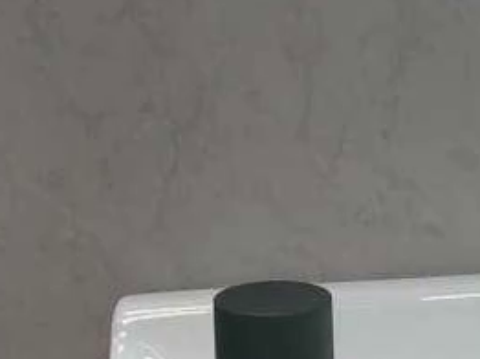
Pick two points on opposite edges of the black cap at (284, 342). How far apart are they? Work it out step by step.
Actual size ≈ 3.2 cm
Edges: (215, 345), (332, 341)
Apparent size = sqrt((332 - 215)^2 + (345 - 341)^2) = 117 px
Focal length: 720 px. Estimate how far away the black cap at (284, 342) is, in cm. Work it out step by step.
Depth = focal length * actual size / apparent size = 720 * 3.2 / 117 = 19.7 cm
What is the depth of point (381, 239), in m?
0.372
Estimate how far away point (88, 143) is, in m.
0.365
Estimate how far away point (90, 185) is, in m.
0.371
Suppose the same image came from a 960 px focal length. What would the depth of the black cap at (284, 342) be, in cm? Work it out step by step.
Depth = focal length * actual size / apparent size = 960 * 3.2 / 117 = 26.3 cm
